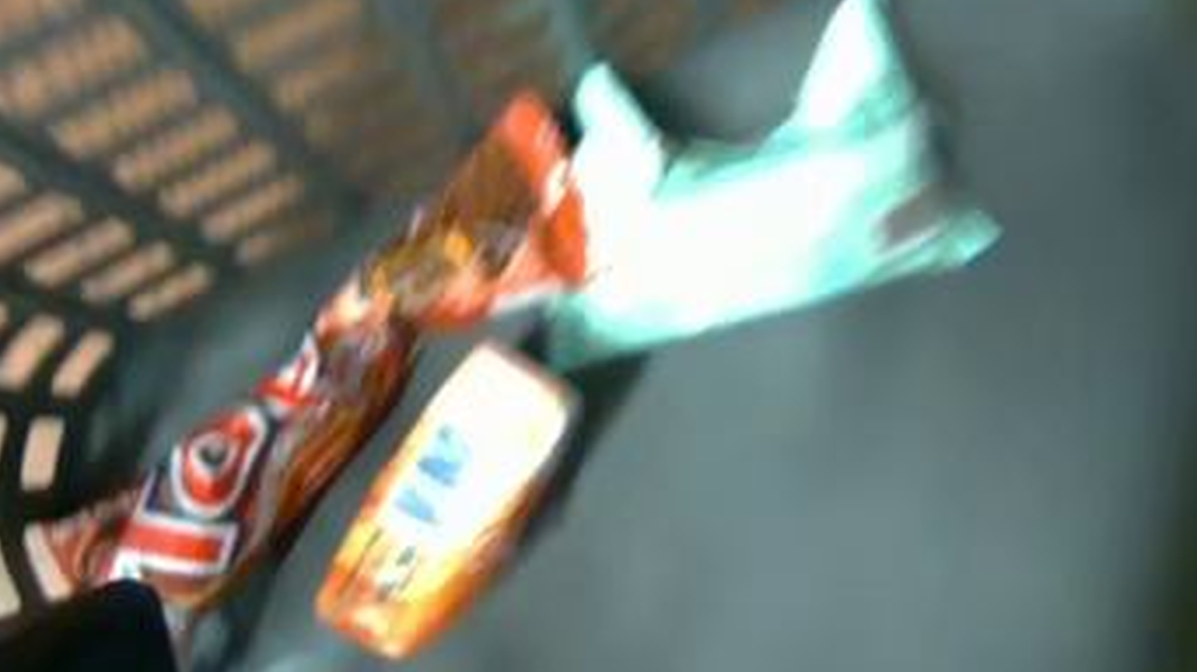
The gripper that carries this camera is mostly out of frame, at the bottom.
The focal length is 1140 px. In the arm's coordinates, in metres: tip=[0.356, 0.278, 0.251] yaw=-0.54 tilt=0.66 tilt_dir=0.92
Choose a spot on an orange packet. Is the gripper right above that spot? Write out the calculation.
Orange packet: pixel (453, 498)
Going straight down, the gripper lands at: (634, 533)
Gap right in the image ≈ -0.044 m
Gap up in the image ≈ 0.010 m
Image right, in the arm's axes = (cos(yaw), sin(yaw)) = (cos(-0.54), sin(-0.54)) = (0.858, -0.514)
Image up, in the arm's axes = (-sin(yaw), cos(yaw)) = (0.514, 0.858)
Move = gap right * image right + gap up * image up = -0.044 * (0.858, -0.514) + 0.010 * (0.514, 0.858) = (-0.033, 0.031) m
Target = tip + move = (0.356, 0.278) + (-0.033, 0.031) = (0.323, 0.309) m
Length of the move = sqrt((-0.033)^2 + 0.031^2) = 0.045 m
Lined up (within 0.02 m)? 0.045 >= 0.02, so no
